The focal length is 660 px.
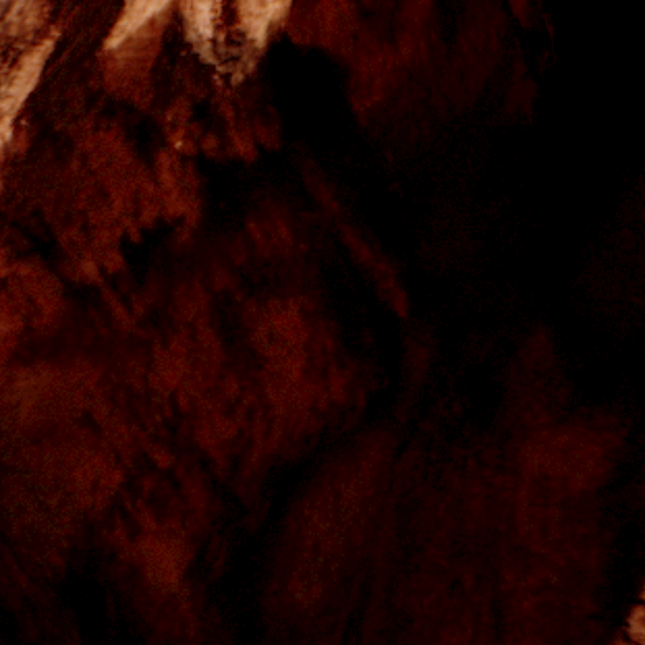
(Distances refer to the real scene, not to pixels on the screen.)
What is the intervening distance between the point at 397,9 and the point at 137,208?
1.54 m

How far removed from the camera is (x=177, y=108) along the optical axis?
10.7 feet

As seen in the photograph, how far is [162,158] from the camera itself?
3.18 meters

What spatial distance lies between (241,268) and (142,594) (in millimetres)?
1607

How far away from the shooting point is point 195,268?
3.19 meters

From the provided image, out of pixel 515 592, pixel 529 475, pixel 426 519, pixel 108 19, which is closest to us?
pixel 515 592

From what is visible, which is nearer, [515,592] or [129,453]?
[515,592]

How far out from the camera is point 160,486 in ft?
10.4

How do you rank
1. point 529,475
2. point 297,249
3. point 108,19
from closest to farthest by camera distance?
point 529,475, point 297,249, point 108,19

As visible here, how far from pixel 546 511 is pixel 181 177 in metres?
2.18

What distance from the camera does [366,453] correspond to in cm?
330

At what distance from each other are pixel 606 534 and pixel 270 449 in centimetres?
159

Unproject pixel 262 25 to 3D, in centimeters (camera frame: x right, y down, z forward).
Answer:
(-25, -131, 324)

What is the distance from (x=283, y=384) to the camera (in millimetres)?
3226

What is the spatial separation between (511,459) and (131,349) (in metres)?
1.83

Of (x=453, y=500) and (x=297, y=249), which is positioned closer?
(x=453, y=500)

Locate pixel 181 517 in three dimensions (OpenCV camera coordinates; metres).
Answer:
(-0.67, 0.96, 3.18)

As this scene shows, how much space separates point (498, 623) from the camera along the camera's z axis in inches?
101

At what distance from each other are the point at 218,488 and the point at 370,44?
2.21 metres

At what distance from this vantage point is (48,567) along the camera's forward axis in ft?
10.4

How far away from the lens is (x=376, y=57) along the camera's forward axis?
3.30 meters

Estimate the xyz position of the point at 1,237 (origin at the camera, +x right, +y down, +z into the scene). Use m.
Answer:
(-1.45, -0.35, 3.27)

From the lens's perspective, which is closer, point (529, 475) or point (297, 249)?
point (529, 475)
